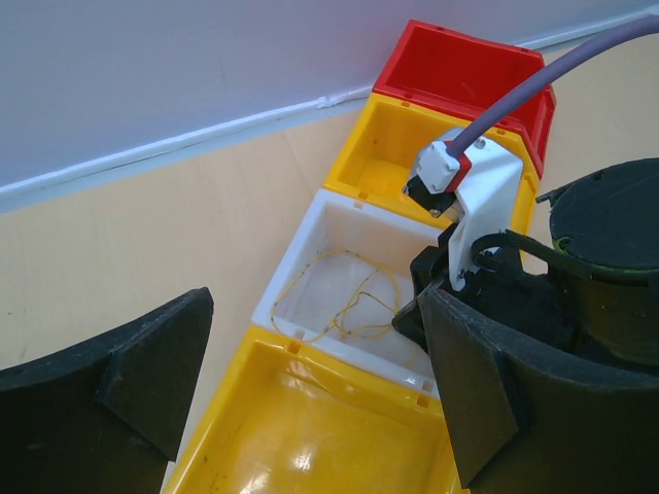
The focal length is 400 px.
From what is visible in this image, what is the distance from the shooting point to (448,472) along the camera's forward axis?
26.5 centimetres

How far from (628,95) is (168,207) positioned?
55.2cm

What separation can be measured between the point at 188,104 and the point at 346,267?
24.4 cm

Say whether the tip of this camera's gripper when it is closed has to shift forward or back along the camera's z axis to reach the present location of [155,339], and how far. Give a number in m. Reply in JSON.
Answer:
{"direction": "back", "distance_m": 0.044}

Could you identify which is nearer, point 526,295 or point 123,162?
point 526,295

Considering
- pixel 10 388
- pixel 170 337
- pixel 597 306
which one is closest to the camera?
pixel 10 388

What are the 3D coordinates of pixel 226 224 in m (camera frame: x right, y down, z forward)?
(-0.105, -0.028, 0.398)

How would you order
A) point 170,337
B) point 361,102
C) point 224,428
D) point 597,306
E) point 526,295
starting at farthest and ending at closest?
point 361,102, point 224,428, point 526,295, point 597,306, point 170,337

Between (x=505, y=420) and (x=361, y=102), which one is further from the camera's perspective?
(x=361, y=102)

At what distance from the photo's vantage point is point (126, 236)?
0.391 m

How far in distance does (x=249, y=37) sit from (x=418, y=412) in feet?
1.200

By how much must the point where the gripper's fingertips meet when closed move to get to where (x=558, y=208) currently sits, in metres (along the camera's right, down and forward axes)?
(0.092, -0.033, 0.002)

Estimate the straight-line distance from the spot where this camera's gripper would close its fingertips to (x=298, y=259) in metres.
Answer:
0.159

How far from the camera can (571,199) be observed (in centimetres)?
15.1

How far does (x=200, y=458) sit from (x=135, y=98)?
338 millimetres

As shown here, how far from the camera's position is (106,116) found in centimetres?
40.1

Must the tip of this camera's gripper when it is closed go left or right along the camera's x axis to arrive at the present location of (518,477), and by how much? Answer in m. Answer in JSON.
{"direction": "right", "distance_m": 0.043}

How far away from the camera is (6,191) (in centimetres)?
41.7

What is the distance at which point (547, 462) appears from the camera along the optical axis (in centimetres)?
6.8

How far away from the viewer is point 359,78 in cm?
48.5

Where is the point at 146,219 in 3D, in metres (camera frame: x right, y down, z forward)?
(-0.185, -0.033, 0.400)

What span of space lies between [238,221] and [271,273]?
0.218 ft

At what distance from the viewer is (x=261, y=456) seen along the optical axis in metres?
0.300

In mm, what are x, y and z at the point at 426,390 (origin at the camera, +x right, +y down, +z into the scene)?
(60, 88, 258)

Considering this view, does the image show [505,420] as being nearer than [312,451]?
Yes

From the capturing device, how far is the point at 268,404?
0.317 m

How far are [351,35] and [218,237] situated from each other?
25.9 centimetres
